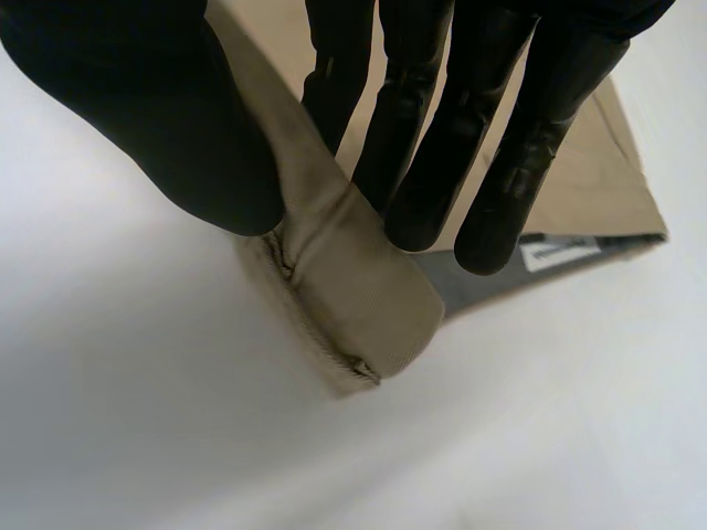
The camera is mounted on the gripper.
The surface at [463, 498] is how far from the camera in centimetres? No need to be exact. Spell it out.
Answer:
thirty-nine centimetres
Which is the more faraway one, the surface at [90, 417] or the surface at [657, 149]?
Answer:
the surface at [657, 149]
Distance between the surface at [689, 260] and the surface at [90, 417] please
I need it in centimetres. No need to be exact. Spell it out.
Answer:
sixty-one centimetres
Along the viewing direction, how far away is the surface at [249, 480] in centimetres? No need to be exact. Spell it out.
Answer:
thirty-two centimetres
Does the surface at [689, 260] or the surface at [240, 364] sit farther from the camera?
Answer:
the surface at [689, 260]
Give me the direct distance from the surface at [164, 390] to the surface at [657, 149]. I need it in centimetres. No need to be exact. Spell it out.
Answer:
fifty-eight centimetres
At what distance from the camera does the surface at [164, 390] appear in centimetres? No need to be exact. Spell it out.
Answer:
thirty-one centimetres
